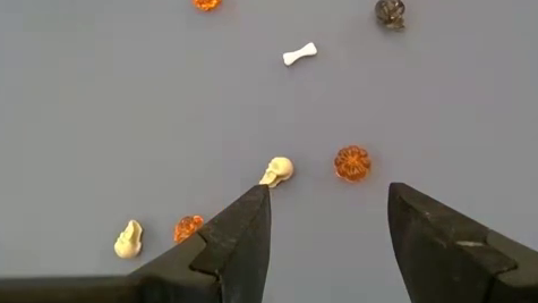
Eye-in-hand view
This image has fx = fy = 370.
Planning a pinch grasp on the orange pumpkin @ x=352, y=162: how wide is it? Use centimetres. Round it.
roughly 2 centimetres

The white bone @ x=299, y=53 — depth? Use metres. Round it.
roughly 0.27 metres

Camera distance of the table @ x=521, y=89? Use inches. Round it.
roughly 9 inches

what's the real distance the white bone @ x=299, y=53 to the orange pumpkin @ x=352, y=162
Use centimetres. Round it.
roughly 9 centimetres

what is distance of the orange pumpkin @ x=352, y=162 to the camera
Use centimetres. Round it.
roughly 24 centimetres

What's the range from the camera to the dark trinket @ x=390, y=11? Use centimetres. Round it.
roughly 26 centimetres

